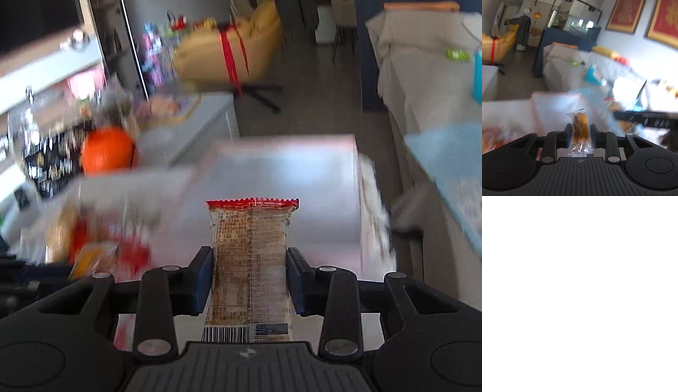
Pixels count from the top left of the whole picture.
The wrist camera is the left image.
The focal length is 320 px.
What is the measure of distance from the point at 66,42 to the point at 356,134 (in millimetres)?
2084

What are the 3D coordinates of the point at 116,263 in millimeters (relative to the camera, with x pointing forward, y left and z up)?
(329, 139, -77)

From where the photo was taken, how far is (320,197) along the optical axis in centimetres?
39.1

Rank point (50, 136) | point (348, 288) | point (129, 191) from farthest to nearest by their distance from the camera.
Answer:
point (50, 136)
point (129, 191)
point (348, 288)

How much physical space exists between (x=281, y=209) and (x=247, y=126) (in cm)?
179.7

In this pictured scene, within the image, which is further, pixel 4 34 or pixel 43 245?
pixel 4 34

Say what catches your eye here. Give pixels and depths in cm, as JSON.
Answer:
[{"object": "pink box", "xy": [286, 186], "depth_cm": 41.5}]

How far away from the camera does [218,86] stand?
1874mm

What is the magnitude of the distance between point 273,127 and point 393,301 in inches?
71.66

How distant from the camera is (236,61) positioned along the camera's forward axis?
5.666 feet

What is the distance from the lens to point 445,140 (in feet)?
1.982

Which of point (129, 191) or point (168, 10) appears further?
point (168, 10)

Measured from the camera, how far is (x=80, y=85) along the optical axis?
80.93 inches

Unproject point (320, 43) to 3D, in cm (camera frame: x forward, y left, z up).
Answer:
(353.3, -98.3, 188.7)

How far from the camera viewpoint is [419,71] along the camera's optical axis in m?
0.996

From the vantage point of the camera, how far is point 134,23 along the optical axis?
2.720m

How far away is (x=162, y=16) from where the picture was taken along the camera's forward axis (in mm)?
3093

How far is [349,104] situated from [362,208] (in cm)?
183.0
